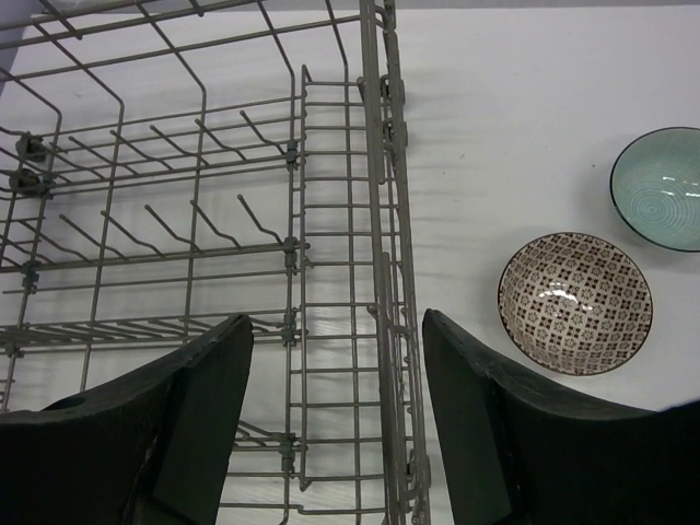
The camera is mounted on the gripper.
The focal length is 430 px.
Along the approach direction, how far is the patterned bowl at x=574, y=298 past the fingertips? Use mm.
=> 147 mm.
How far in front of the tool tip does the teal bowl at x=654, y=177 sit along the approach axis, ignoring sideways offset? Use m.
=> 0.227 m.
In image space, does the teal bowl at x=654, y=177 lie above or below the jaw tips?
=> Above.
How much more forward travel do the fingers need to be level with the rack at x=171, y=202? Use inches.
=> 11.1 in.
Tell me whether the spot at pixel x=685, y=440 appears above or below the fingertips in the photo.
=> Below.
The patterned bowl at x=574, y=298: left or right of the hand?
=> Right.
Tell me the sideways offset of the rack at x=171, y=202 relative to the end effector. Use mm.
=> Left: 196 mm.
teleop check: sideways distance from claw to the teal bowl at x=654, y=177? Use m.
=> Right: 0.280 m.
